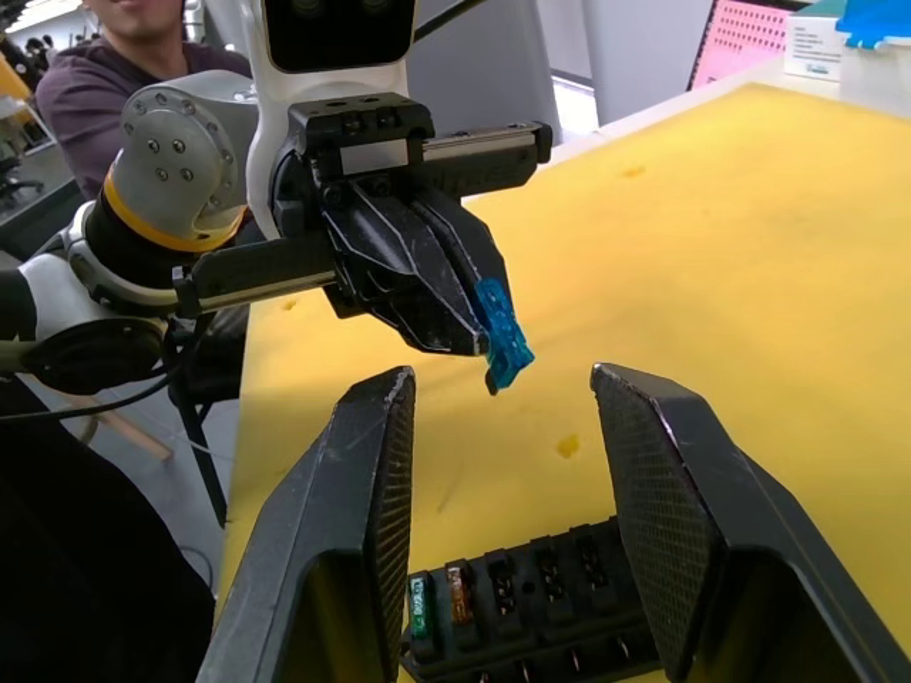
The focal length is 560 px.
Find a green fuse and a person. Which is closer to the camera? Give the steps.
Green fuse: at (419, 605), depth: about 18.6 cm
Person: at (100, 56), depth: about 88.5 cm
Comparison: 18.6 < 88.5
Closer to the camera: green fuse
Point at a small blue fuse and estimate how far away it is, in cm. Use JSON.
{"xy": [500, 342], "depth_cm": 9.2}
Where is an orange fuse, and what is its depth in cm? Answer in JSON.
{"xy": [460, 591], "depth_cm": 18.9}
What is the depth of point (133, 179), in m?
0.238
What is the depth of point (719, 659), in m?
0.063
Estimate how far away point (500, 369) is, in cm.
9.5
